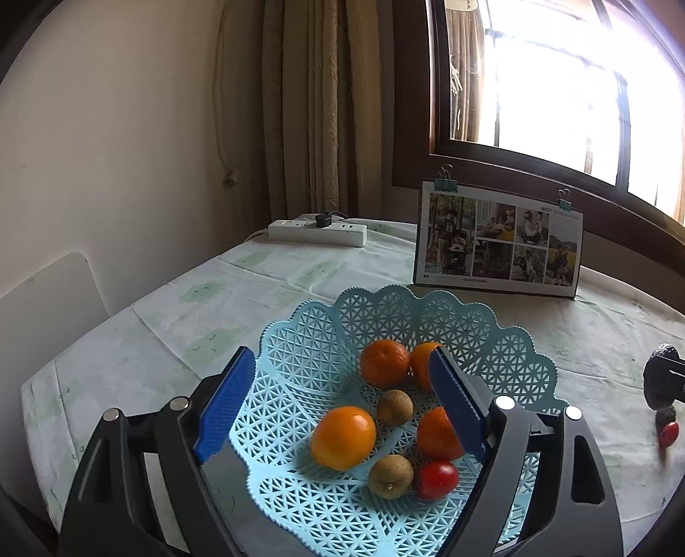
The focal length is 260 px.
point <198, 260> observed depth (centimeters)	68.1
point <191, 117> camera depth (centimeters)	52.0
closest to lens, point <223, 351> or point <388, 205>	point <223, 351>
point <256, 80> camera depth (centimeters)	62.8
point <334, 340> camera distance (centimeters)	21.4
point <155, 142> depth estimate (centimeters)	46.3
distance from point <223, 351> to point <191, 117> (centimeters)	64.9
